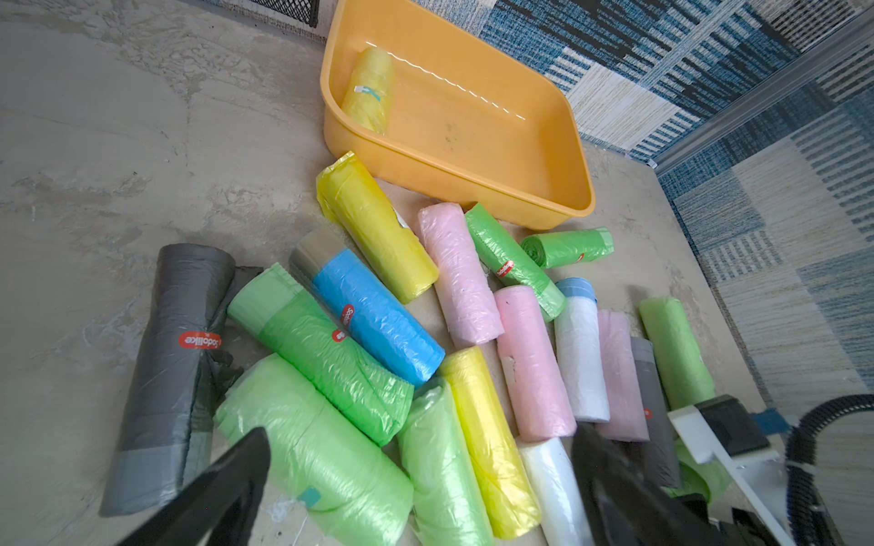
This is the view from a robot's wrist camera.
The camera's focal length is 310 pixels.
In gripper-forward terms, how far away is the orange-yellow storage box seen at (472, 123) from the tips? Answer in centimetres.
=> about 43.0 cm
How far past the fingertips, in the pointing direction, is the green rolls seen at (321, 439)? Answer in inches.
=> about 2.4 in
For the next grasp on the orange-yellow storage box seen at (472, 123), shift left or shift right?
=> right
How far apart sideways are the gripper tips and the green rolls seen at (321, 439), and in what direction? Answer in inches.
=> 2.5 in to the left
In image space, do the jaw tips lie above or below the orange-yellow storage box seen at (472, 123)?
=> below
